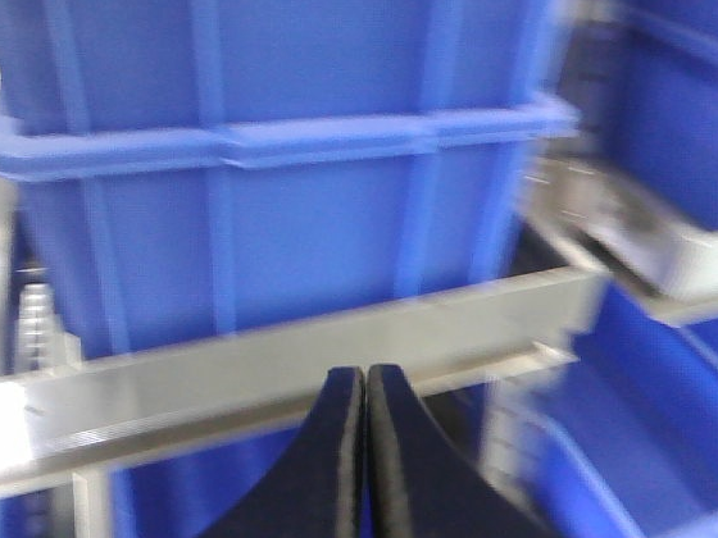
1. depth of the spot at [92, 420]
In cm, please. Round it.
45 centimeters
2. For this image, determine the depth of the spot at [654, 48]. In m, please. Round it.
0.64 meters
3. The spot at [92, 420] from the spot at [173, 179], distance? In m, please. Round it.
0.19 meters
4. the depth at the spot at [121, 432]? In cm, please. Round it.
46 centimeters
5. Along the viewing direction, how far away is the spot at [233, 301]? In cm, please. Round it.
44 centimeters
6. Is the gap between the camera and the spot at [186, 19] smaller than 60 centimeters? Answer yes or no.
yes
